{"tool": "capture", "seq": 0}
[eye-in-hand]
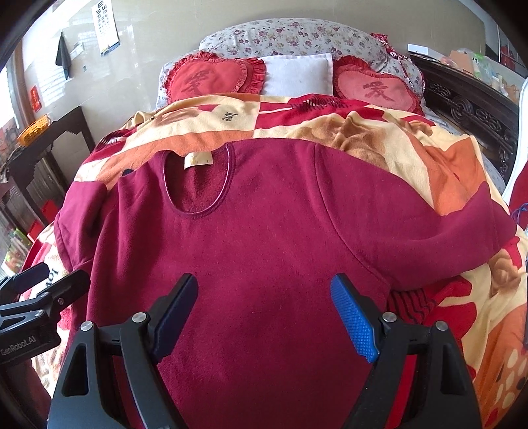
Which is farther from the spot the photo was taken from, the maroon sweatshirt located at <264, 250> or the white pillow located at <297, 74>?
The white pillow, I'd say.

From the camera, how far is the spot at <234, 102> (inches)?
Roughly 16.4 inches.

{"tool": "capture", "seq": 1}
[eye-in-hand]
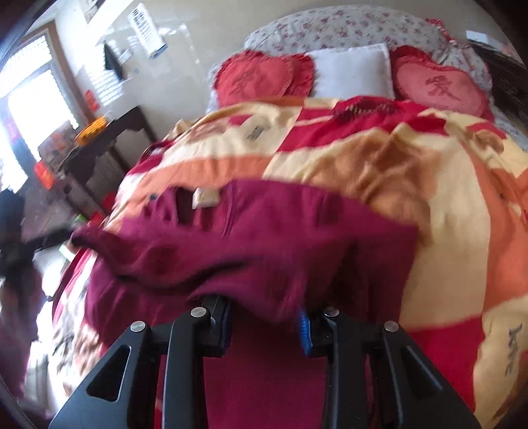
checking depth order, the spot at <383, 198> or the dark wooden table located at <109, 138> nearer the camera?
I'd say the spot at <383, 198>.

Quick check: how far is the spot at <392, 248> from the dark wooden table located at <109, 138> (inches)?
68.4 inches or so.

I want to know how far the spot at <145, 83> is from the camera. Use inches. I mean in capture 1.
Looks like 44.0 inches.

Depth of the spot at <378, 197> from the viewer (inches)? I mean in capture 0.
The camera is 7.6 inches from the spot at <378, 197>.

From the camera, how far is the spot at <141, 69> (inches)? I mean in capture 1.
Close to 39.5 inches.

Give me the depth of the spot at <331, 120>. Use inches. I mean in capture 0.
I'd estimate 10.8 inches.

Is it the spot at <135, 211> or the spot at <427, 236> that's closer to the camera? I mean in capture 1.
Should be the spot at <427, 236>.

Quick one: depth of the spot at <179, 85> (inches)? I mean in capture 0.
24.7 inches or so.

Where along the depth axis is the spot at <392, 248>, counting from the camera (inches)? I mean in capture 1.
Around 4.9 inches.

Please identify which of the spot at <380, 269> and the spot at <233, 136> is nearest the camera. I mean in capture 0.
The spot at <380, 269> sits closer.

